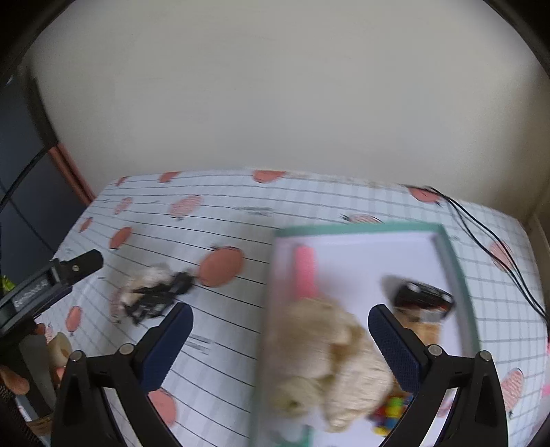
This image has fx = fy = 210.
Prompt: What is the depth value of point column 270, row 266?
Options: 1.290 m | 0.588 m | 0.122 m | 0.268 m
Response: 0.268 m

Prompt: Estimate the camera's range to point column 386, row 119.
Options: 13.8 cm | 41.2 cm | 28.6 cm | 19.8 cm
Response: 28.6 cm

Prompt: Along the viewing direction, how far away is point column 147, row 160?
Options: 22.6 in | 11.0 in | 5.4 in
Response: 22.6 in

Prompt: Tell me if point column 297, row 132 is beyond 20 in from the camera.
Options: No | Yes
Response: No

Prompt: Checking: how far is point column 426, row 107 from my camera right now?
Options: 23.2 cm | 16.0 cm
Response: 23.2 cm

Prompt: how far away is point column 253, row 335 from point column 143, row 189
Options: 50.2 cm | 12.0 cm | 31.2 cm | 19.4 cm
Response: 50.2 cm

